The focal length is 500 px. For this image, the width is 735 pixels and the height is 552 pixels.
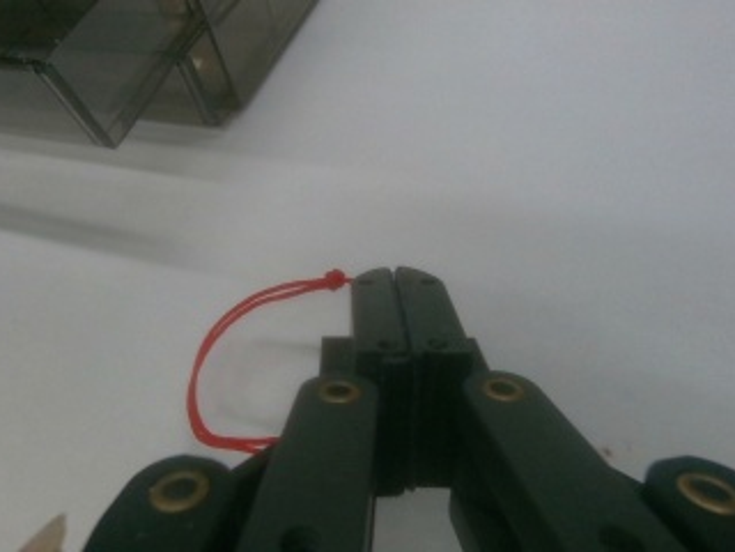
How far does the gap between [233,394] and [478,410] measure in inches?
3.56

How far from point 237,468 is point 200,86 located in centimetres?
16.2

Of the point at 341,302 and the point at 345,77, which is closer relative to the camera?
the point at 341,302

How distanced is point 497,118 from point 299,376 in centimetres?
11.9

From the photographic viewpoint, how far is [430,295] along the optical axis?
0.098 m

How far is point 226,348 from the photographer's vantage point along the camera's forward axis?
147mm

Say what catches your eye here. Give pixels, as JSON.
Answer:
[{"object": "red cord", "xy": [196, 371]}]

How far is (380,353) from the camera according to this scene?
3.14 inches

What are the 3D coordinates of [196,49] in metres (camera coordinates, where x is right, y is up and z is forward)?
(-0.061, 0.081, 0.175)

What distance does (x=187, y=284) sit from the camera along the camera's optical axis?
162 millimetres

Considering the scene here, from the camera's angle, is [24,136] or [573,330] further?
[24,136]

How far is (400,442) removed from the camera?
0.266 ft

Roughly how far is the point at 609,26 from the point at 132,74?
18.6cm

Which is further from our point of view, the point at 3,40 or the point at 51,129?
the point at 3,40

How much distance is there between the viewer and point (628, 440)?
121 millimetres

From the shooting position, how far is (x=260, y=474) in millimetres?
64

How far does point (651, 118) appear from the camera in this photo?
17.7cm

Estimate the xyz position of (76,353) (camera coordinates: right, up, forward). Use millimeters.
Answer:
(-91, -24, 152)
